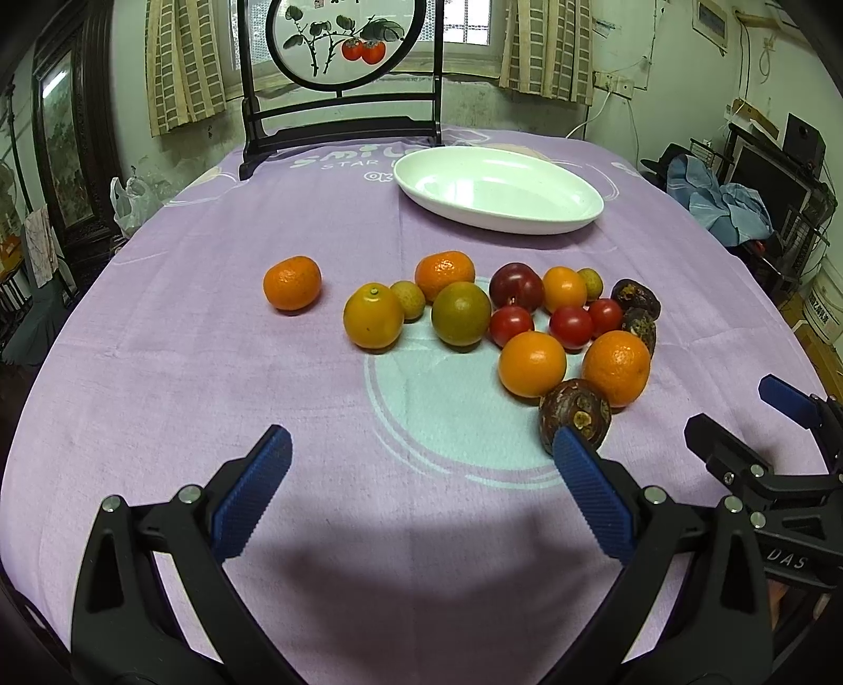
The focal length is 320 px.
**Question:** Does the yellow-orange citrus at (373, 316) fit in 24 millimetres of space side to side? Return a boolean.
**Answer:** false

**Question:** Does the greenish citrus at (460, 313) fit in 50 millimetres of space side to side? Return a boolean.
**Answer:** true

**Question:** Who is nearer to the camera, the dark wooden screen or the greenish citrus at (460, 313)?
**Answer:** the greenish citrus

**Question:** The yellow-orange citrus at (373, 316) is how far from the camera? In mm, please. No need to be exact. Don't use digits.
**Answer:** one hundred eighty-three millimetres

**Question:** Which would the camera see as farther away: the dark red plum or the white oval dish?
**Answer:** the white oval dish

